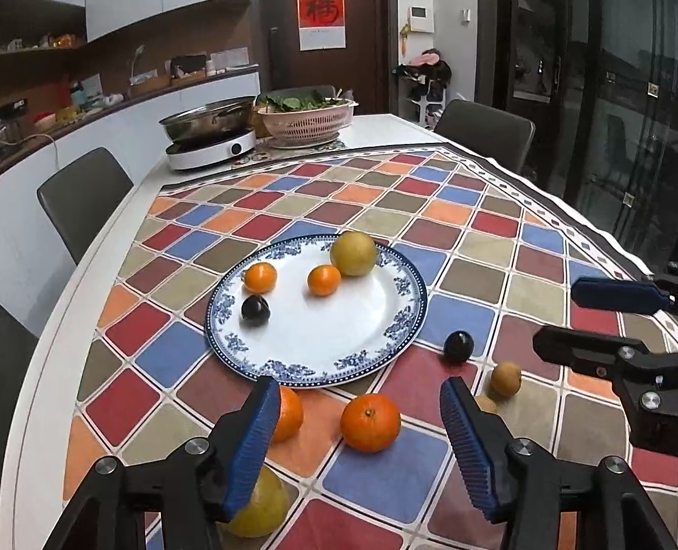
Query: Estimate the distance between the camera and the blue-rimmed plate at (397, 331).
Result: Looks like 0.277 m.
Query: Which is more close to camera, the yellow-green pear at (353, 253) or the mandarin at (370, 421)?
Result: It looks like the mandarin is nearer.
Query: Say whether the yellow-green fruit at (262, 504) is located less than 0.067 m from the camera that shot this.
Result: No
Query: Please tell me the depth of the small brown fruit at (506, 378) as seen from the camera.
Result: I'd estimate 0.216 m.
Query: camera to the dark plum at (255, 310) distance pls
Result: It's about 0.296 m away.
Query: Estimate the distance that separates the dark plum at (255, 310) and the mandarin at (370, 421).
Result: About 0.153 m.
